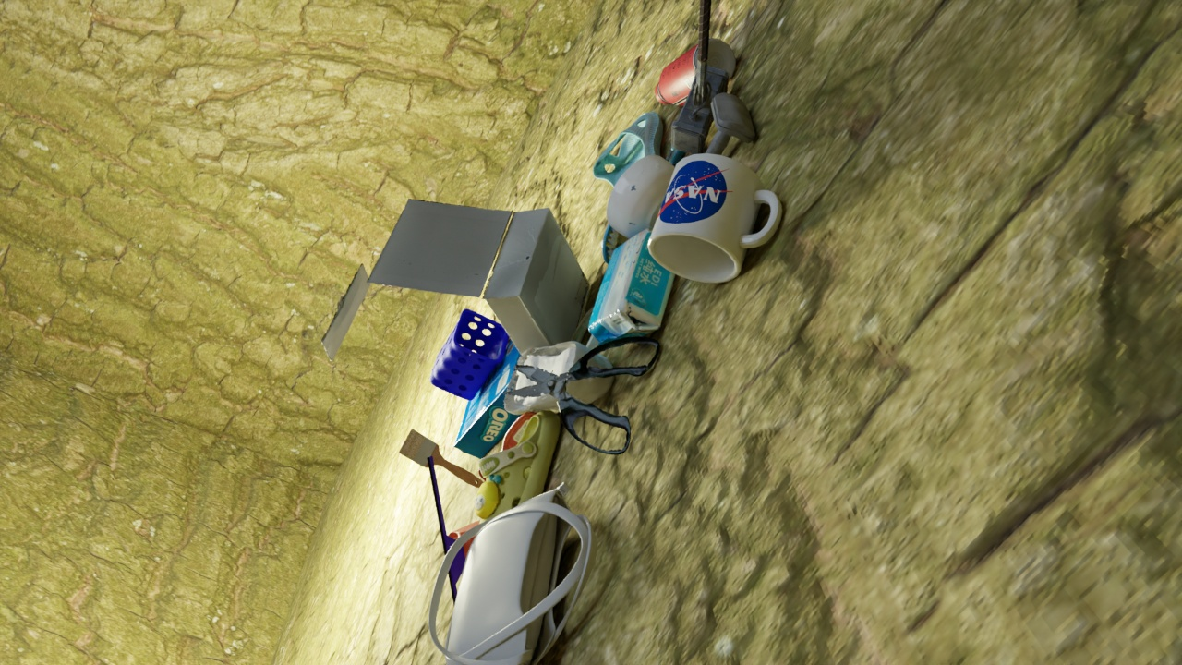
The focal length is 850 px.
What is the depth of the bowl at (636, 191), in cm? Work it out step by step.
Edges: (659, 155), (623, 236)
Physical span across the view ≈ 10.7 cm
Apparent span = √((659 − 623)² + (236 − 155)²) = 89 px
Depth = focal length × physical span / apparent span = 850 × 10.7 / 89 = 102.2 cm
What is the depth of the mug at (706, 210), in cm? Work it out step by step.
Edges: (736, 160), (692, 281)
Physical span across the view ≈ 12.2 cm
Apparent span = √((736 − 692)² + (281 − 160)²) = 129 px
Depth = focal length × physical span / apparent span = 850 × 12.2 / 129 = 80.4 cm
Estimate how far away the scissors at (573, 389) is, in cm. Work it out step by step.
Edges: (515, 367), (653, 367)
Physical span across the view ≈ 15.2 cm
Apparent span = 653 − 515 = 138 px
Depth = focal length × physical span / apparent span = 850 × 15.2 / 138 = 93.6 cm
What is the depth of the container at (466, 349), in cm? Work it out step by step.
Edges: (492, 319), (450, 393)
Physical span across the view ≈ 13.5 cm
Apparent span = √((492 − 450)² + (393 − 319)²) = 85 px
Depth = focal length × physical span / apparent span = 850 × 13.5 / 85 = 135.0 cm
